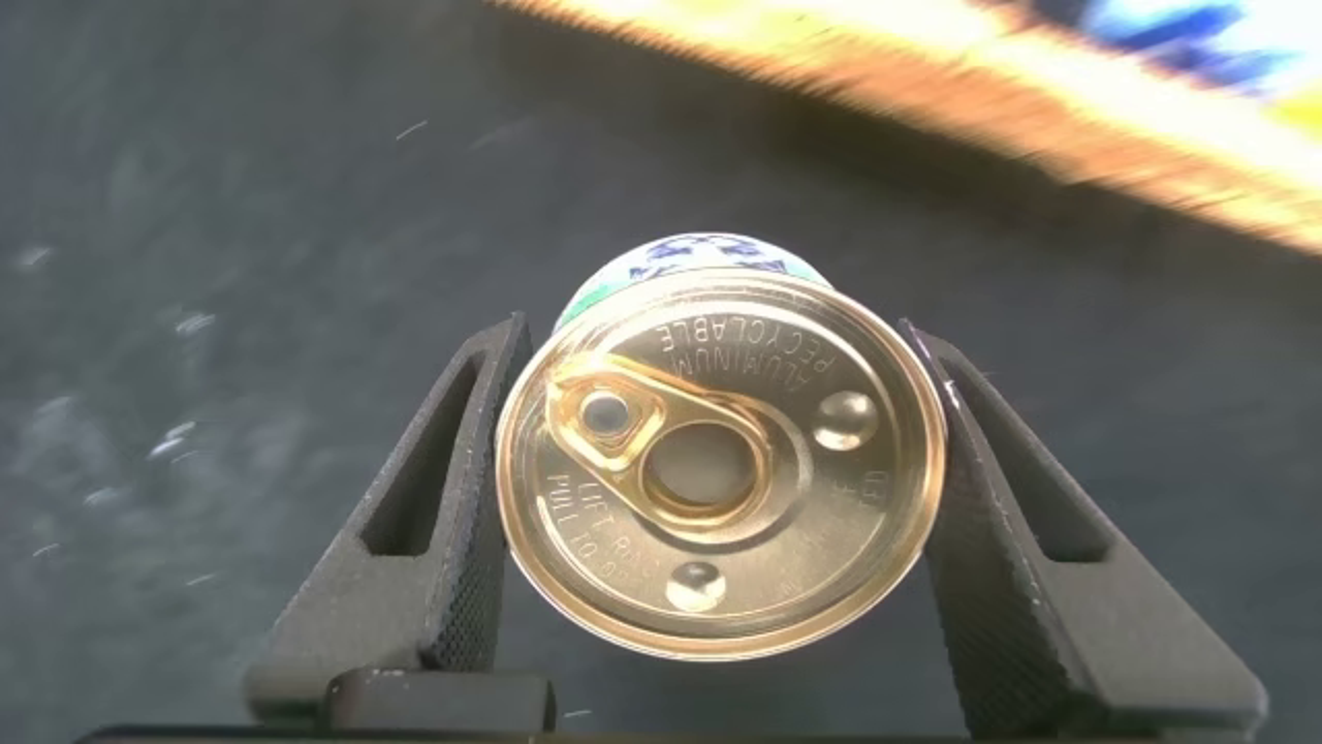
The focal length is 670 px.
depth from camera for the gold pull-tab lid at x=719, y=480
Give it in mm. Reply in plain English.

The range from the camera to the gold pull-tab lid at x=719, y=480 is 98 mm.

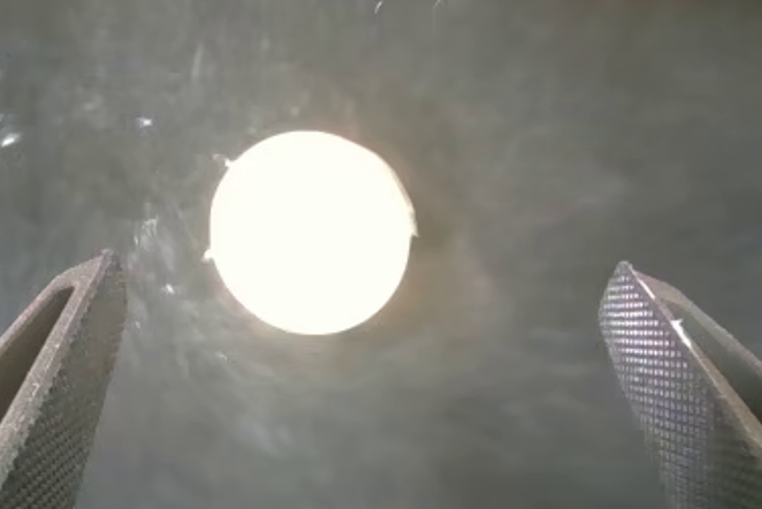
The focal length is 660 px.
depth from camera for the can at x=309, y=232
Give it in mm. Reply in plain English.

The range from the camera to the can at x=309, y=232 is 214 mm.

